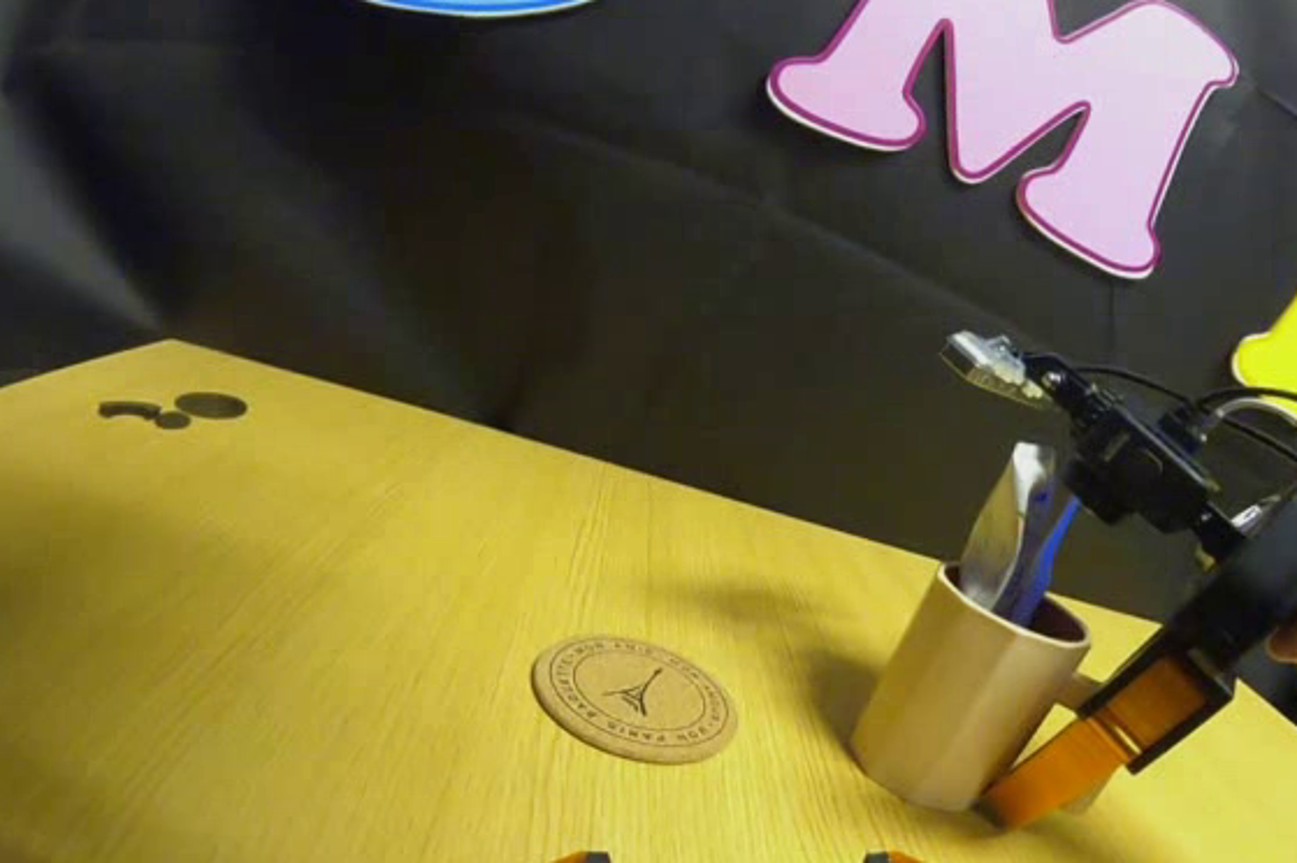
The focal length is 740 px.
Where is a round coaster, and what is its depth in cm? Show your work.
Position in the image: (632, 699)
Opposite edges: (533, 677), (736, 724)
Apparent span = √((736 - 533)² + (724 - 677)²) = 208 px
Physical span ≈ 8.9 cm
Depth = focal length · physical span / apparent span = 740 · 8.9 / 208 = 31.7 cm
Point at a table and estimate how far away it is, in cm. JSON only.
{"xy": [154, 660], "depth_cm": 19.3}
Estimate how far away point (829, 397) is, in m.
0.568
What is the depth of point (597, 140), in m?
0.427
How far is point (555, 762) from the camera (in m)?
0.248
